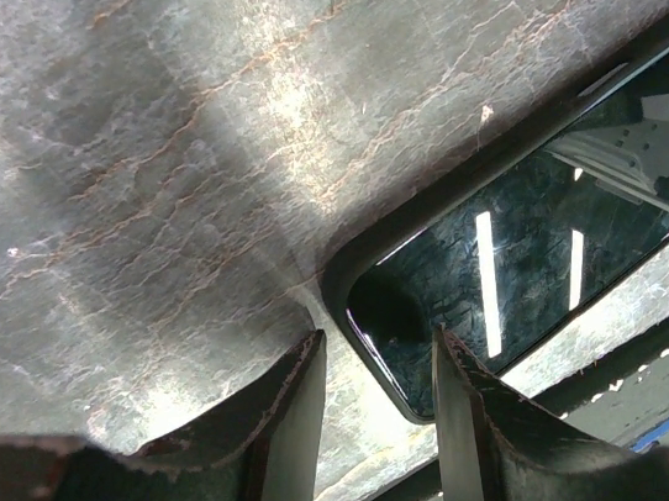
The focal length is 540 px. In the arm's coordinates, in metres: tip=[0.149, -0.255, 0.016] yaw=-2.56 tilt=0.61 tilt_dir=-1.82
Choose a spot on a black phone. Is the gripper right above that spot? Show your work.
Black phone: pixel (490, 258)
Where the gripper would land: (375, 338)
Offset right in the image: about 0.036 m
Offset up in the image: about 0.018 m
Image right, in the arm's axes = (cos(yaw), sin(yaw)) = (cos(-2.56), sin(-2.56)) = (-0.836, -0.549)
Image up, in the arm's axes = (-sin(yaw), cos(yaw)) = (0.549, -0.836)
Move = offset right * image right + offset up * image up = 0.036 * (-0.836, -0.549) + 0.018 * (0.549, -0.836) = (-0.020, -0.035) m
Target = tip + move = (0.149, -0.255) + (-0.020, -0.035) = (0.129, -0.290) m
Distance to move = sqrt((-0.020)^2 + (-0.035)^2) = 0.040 m
Lined up (within 0.02 m)? 0.040 >= 0.02, so no
